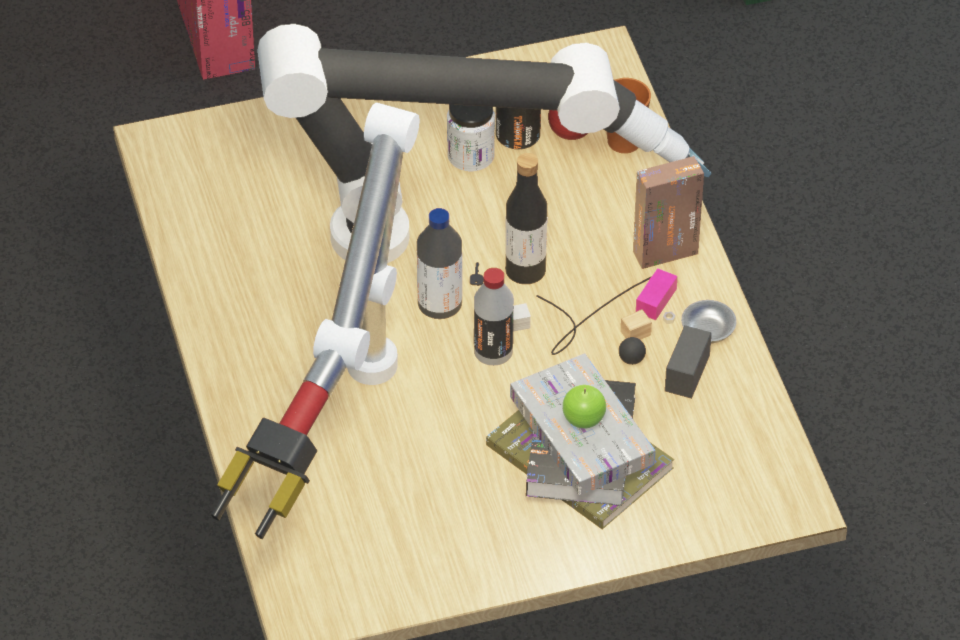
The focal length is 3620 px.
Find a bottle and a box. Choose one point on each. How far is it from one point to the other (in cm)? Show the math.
Bottle: pixel (526, 225), depth ≈ 519.5 cm
Box: pixel (668, 212), depth ≈ 523.7 cm
Offset in the image plane ≈ 20.7 cm
Depth offset = 523.7 − 519.5 = 4.2 cm
Distance = √(offset in the image plane² + depth offset²) = √(20.7² + 4.2²) = 21.1 cm
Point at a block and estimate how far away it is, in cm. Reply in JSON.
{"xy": [636, 325], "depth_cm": 519.7}
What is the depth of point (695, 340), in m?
5.150
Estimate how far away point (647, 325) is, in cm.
520.4
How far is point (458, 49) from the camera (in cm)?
654.1
